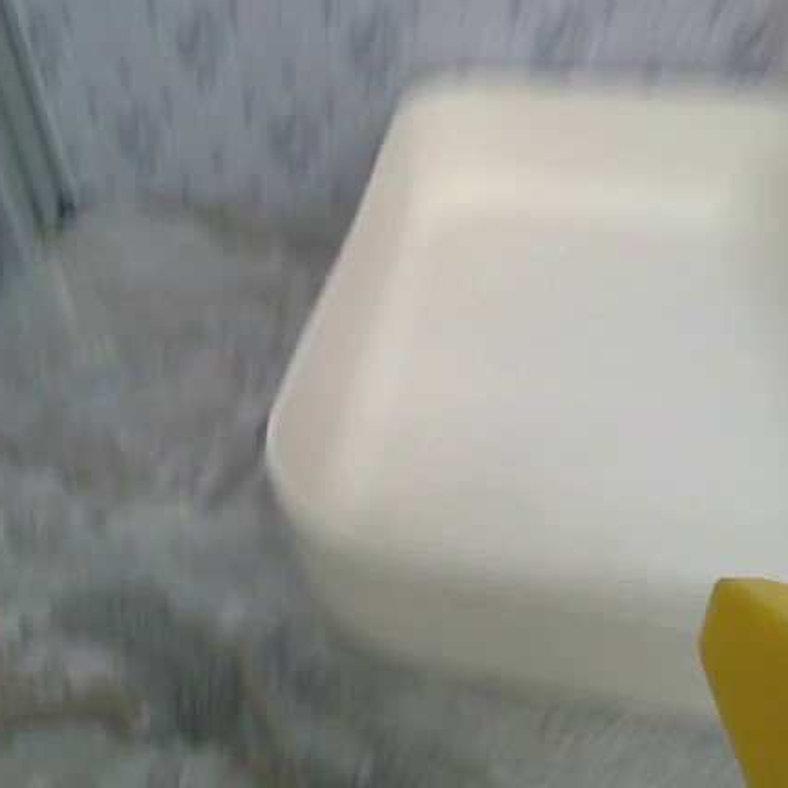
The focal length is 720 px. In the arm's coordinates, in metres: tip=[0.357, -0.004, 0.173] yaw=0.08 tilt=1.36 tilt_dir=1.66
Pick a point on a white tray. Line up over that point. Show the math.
White tray: pixel (600, 375)
Spot straight below the gripper: below the image
Offset right in the image ~ 0.122 m
Offset up in the image ~ 0.220 m
Image right, in the arm's axes = (cos(yaw), sin(yaw)) = (cos(0.08), sin(0.08)) = (0.997, 0.080)
Image up, in the arm's axes = (-sin(yaw), cos(yaw)) = (-0.080, 0.997)
Move = offset right * image right + offset up * image up = 0.122 * (0.997, 0.080) + 0.220 * (-0.080, 0.997) = (0.104, 0.229) m
New position = tip + move = (0.357, -0.004) + (0.104, 0.229) = (0.461, 0.225) m
Length of the move = sqrt(0.104**2 + 0.229**2) = 0.252 m
Lined up already (within 0.02 m)? 0.252 >= 0.02, so no
